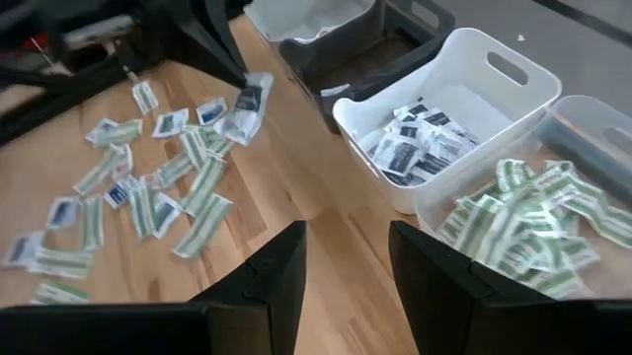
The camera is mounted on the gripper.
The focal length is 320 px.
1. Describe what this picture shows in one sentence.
Small packets lie scattered on a wooden surface and sorted into bins, while a dark robotic gripper at the upper left holds one packet and another gripper's black fingers show at the bottom.
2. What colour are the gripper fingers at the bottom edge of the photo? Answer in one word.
Black
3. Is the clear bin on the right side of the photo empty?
No, it holds many green-and-white packets.
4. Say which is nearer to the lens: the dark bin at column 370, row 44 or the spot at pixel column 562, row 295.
spot at pixel column 562, row 295
